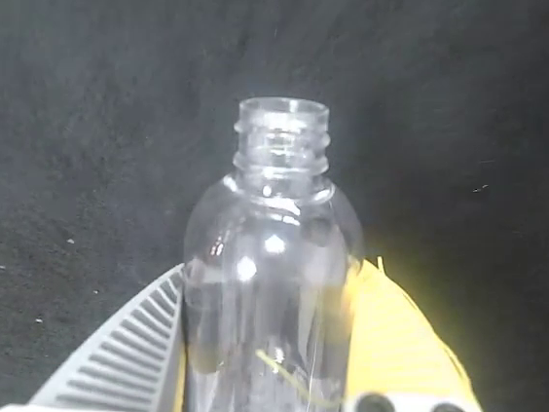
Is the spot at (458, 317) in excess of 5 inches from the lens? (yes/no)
yes
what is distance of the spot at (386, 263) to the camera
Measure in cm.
17.6 centimetres
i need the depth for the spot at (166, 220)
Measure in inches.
7.1 inches
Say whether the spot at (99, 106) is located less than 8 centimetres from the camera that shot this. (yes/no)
no
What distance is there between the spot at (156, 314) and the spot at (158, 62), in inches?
3.9 inches
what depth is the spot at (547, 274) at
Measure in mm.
171 millimetres
